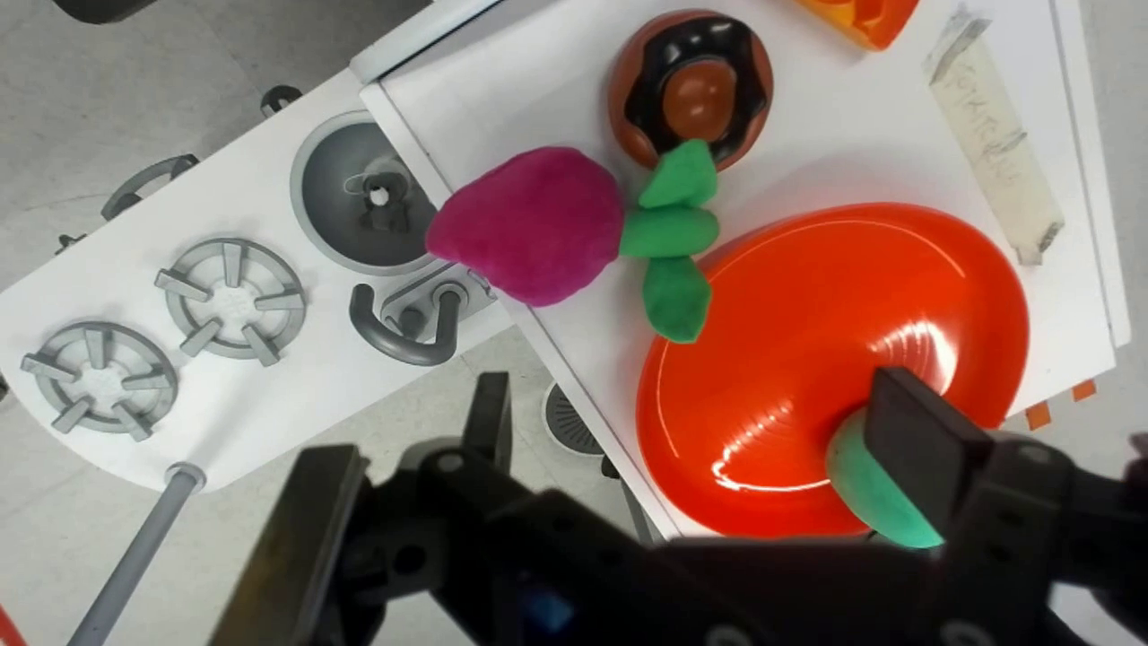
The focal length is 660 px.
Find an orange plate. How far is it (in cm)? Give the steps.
Location: (871, 285)
Edge pixels: (665, 495), (988, 239)
Size in the image = sqrt((988 - 665)^2 + (495 - 239)^2) = 412 px
Real size: about 18.1 cm
Depth = focal length * real size / size in the image = 660 * 18.1 / 412 = 29.0 cm
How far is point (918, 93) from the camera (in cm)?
26.4
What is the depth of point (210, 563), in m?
1.387
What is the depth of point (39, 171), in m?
1.019
